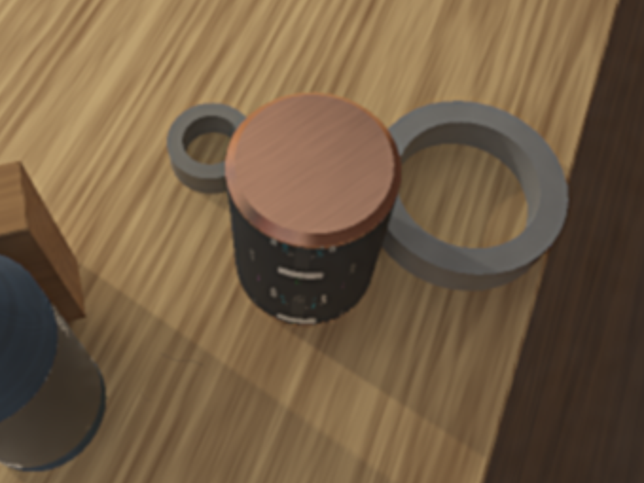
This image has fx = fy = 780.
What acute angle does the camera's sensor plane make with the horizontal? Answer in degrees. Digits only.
24

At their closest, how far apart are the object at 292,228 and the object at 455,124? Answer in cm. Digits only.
0.5

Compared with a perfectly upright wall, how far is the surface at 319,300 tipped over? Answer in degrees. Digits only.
0

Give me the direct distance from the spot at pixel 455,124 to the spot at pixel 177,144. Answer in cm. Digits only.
15.5

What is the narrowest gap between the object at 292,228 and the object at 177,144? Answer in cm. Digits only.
2.1

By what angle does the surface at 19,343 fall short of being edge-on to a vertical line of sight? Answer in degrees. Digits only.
29

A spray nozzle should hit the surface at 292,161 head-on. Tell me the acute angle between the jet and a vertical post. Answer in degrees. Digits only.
0

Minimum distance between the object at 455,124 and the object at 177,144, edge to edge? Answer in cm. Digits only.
6.5

